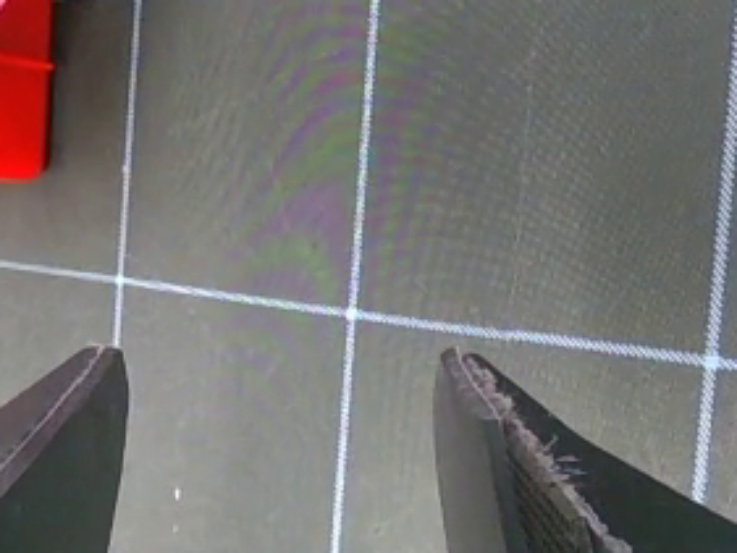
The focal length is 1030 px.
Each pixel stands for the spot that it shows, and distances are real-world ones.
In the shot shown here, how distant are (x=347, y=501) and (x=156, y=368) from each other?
9.1cm

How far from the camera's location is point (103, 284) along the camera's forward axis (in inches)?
15.12

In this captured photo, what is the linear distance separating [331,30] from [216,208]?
74 mm

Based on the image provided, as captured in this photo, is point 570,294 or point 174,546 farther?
point 174,546

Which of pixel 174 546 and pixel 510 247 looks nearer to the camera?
pixel 510 247

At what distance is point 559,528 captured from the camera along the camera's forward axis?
8.8 centimetres

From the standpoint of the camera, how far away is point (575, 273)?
0.284 meters

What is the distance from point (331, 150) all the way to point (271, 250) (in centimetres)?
4.0

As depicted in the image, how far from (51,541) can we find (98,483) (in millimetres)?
25

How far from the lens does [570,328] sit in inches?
11.25

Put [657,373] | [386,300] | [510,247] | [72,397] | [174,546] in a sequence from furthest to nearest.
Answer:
[174,546] > [386,300] > [510,247] > [657,373] > [72,397]

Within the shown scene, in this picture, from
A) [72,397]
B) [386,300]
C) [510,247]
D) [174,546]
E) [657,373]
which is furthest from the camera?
[174,546]

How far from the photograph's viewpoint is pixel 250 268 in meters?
0.346

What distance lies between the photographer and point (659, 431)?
273mm

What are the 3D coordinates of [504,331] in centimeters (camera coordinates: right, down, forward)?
(3.8, 1.6, 29.6)

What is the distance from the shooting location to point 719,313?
264 millimetres

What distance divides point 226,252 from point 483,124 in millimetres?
104

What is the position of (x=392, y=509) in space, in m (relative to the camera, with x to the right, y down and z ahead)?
(0.007, 0.071, 0.318)

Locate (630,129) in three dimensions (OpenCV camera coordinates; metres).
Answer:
(0.069, -0.039, 0.275)

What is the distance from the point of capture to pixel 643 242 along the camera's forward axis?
0.901ft

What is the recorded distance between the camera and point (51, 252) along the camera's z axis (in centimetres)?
40.1

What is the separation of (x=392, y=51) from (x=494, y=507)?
222 millimetres

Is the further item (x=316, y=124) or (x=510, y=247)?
(x=316, y=124)
